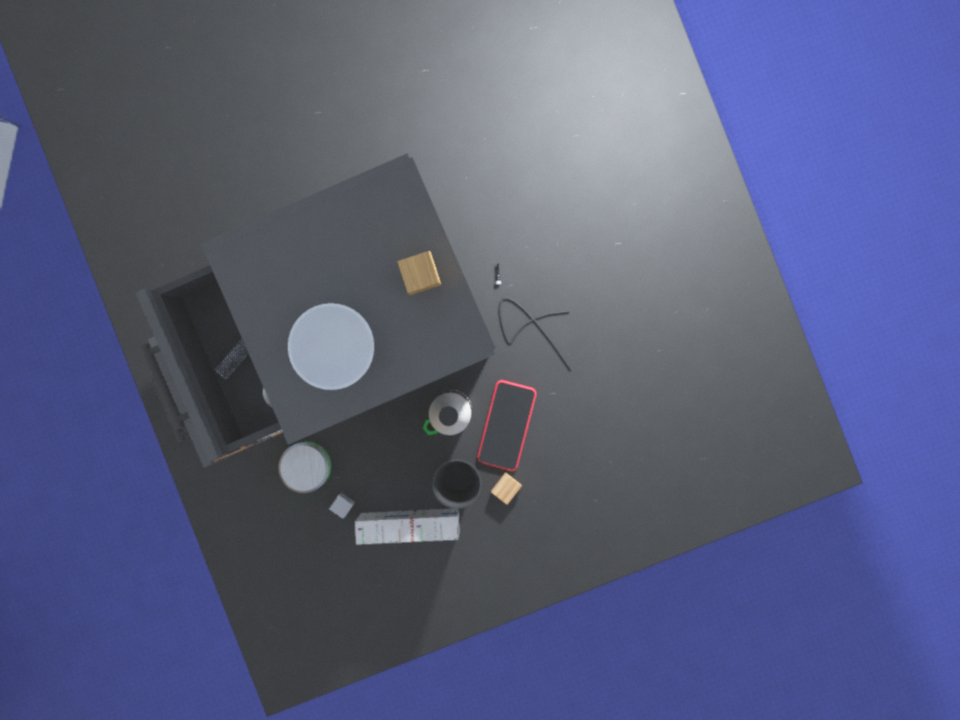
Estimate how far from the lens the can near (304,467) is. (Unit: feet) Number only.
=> 5.3
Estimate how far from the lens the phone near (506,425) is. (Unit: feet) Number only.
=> 5.4
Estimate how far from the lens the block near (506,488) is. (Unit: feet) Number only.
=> 5.4
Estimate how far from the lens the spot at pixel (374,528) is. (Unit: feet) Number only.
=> 5.2
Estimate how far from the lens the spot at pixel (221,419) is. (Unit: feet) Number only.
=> 3.7
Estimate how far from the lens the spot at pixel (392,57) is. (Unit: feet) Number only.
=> 5.4
